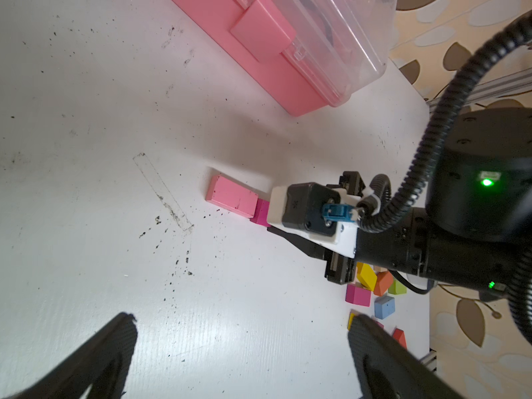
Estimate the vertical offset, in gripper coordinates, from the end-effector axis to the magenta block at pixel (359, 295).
Down by 23.4 centimetres.
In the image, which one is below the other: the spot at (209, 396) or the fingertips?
The spot at (209, 396).
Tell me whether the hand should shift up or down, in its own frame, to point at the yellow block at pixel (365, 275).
Down.
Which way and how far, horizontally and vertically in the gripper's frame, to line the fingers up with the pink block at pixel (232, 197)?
Left by 1.3 centimetres, then down by 2.4 centimetres.
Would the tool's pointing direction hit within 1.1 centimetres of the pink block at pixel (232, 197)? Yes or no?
No.
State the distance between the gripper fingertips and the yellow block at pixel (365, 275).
About 39.8 centimetres.
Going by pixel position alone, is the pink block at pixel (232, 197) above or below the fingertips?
Above.
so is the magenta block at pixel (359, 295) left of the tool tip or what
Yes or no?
No.
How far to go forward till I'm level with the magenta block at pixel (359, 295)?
About 21.8 centimetres.
